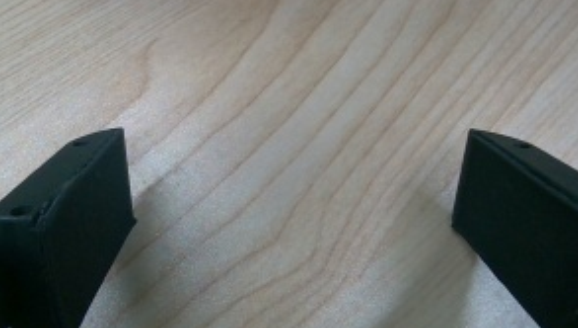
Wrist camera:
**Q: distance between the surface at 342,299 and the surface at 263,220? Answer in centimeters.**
About 2.5cm, straight-line.

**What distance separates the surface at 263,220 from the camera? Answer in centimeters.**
It's roughly 10.2cm from the lens.

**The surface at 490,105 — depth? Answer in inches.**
The camera is 4.7in from the surface at 490,105.

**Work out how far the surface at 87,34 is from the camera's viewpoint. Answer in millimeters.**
I'd estimate 121mm.

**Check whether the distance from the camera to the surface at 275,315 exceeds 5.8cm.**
Yes.

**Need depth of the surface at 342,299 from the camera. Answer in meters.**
Somewhere near 0.095m.

